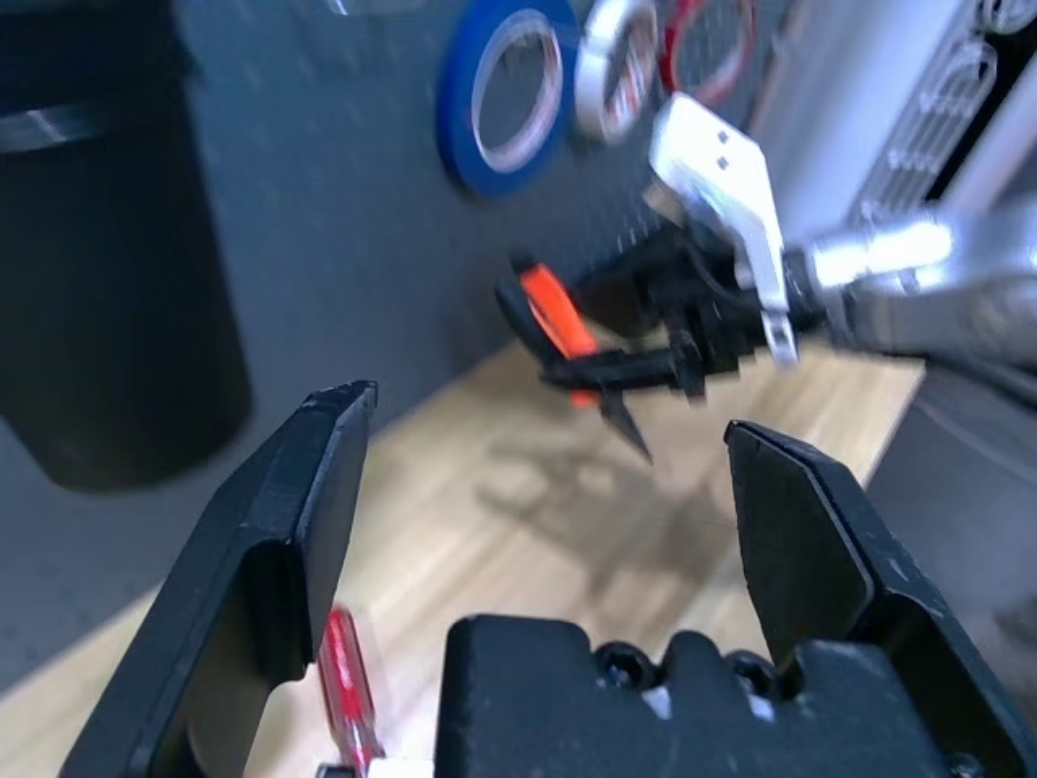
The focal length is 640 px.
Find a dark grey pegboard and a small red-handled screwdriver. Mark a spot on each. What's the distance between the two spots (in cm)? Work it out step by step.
Dark grey pegboard: pixel (362, 263), depth ≈ 34.6 cm
Small red-handled screwdriver: pixel (341, 663), depth ≈ 35.9 cm
Offset in the image plane ≈ 22.3 cm
Depth offset = 35.9 - 34.6 = 1.3 cm
Straight-line distance = √(offset in the image plane² + depth offset²) = √(22.3² + 1.3²) = 22.3 cm
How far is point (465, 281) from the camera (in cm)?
42.6
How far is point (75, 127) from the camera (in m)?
0.126
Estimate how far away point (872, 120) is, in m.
0.796
